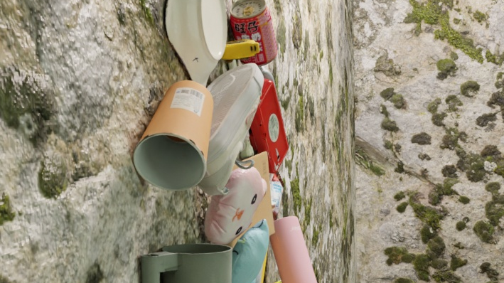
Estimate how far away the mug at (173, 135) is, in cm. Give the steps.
Edge pixels: (181, 80), (168, 190)
Physical span ≈ 12.4 cm
Span in the image = √((181 − 168)² + (190 − 80)²) = 111 px
Focal length ≈ 650 px
Distance = focal length × physical span / span in the image = 650 × 12.4 / 111 = 72.6 cm
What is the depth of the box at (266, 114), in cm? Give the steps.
Edge pixels: (261, 69), (281, 164)
Physical span ≈ 17.6 cm
Span in the image = √((281 − 261)² + (164 − 69)²) = 97 px
Distance = focal length × physical span / span in the image = 650 × 17.6 / 97 = 117.9 cm
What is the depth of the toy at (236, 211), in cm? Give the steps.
Edge pixels: (252, 167), (214, 243)
Physical span ≈ 12.4 cm
Span in the image = √((252 − 214)² + (243 − 167)²) = 85 px
Distance = focal length × physical span / span in the image = 650 × 12.4 / 85 = 94.8 cm
